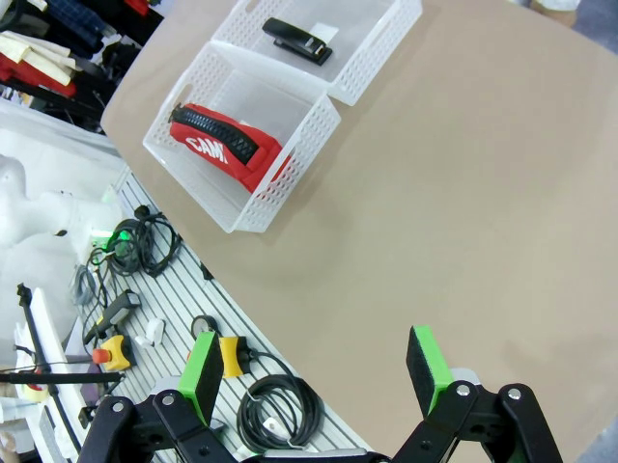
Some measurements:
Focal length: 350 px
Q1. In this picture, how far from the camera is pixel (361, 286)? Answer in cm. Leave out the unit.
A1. 40.7

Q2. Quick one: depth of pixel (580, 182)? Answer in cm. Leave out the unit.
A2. 30.2

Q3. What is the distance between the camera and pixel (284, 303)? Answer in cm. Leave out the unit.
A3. 45.2

